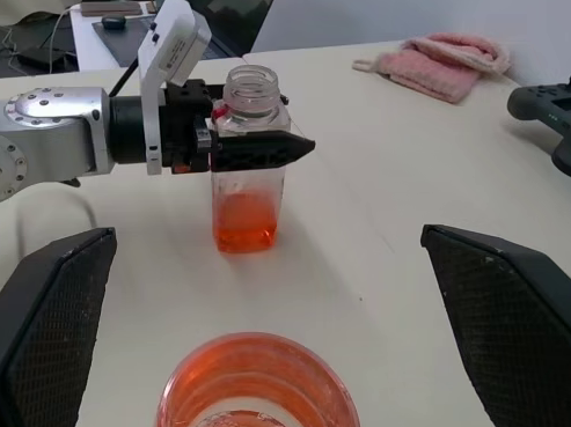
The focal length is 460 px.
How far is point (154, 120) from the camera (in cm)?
28.8
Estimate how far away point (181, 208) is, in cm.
42.4
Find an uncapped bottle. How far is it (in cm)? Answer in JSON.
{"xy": [249, 176], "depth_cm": 33.3}
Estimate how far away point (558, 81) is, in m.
0.621
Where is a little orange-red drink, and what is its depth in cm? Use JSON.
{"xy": [243, 226], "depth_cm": 37.0}
